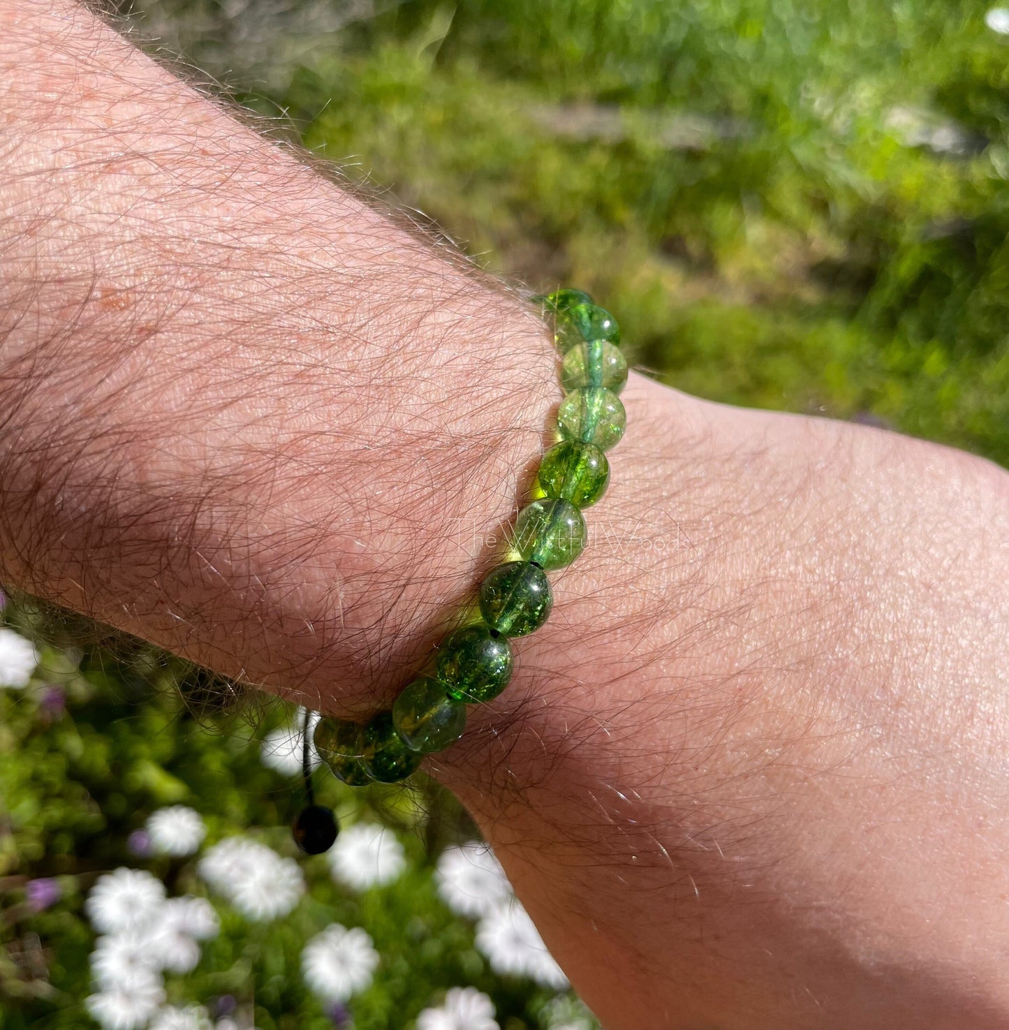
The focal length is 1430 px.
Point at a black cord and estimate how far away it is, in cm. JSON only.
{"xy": [307, 760], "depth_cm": 16.3}
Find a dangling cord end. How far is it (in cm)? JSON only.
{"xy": [313, 813], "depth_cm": 16.6}
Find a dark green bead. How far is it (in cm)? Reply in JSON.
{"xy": [475, 665], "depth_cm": 14.8}
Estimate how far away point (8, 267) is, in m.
0.143
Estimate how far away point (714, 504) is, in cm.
16.5
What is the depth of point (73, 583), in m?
0.150
